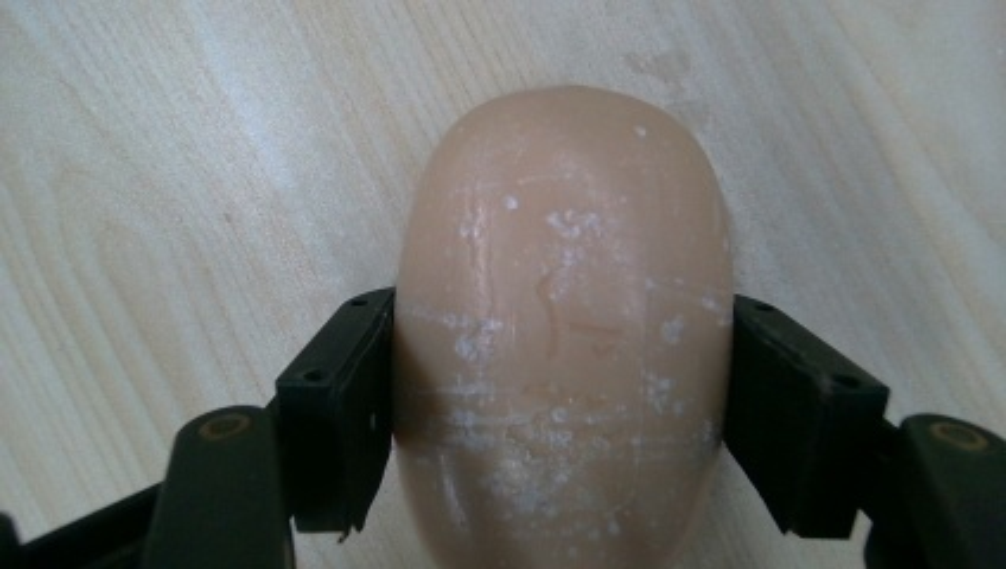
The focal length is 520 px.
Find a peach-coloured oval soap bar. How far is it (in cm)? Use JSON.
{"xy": [563, 302], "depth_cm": 7.2}
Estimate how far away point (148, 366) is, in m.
0.108
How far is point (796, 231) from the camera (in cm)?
10.5
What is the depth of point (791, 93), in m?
0.103
